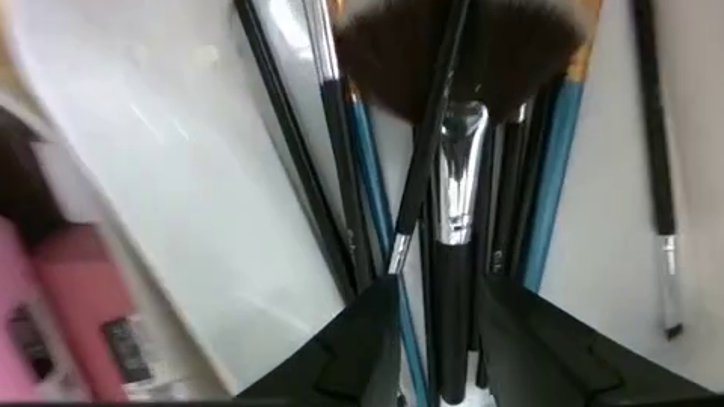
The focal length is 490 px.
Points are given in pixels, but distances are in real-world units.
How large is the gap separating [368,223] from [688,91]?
0.388 ft

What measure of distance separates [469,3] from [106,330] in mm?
135

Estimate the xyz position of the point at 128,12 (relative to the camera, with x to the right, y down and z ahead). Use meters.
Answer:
(-0.066, -0.054, 0.146)

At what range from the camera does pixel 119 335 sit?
13.4cm

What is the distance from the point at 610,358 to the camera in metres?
0.067

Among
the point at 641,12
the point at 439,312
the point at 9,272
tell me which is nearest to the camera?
the point at 9,272

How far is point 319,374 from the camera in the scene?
65 mm

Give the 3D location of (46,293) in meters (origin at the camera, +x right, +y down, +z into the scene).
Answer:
(-0.081, 0.023, 0.132)

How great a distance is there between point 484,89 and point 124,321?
0.399 ft

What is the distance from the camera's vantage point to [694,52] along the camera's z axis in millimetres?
155

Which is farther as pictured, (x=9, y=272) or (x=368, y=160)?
(x=368, y=160)

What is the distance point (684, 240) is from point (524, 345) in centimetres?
12.7

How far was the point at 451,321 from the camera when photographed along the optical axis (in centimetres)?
17.6

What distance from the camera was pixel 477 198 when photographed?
0.535 feet

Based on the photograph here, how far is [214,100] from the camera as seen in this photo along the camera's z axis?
15.6 centimetres

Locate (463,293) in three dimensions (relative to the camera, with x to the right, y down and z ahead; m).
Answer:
(0.036, 0.032, 0.172)

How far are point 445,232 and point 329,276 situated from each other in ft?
0.146

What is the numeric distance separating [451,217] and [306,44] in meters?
0.071

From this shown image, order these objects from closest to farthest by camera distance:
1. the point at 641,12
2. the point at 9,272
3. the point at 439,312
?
the point at 9,272 < the point at 641,12 < the point at 439,312

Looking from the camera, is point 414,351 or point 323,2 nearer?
point 323,2

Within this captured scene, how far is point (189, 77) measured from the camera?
153 millimetres

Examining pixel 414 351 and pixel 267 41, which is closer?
pixel 267 41

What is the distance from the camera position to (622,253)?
175 mm
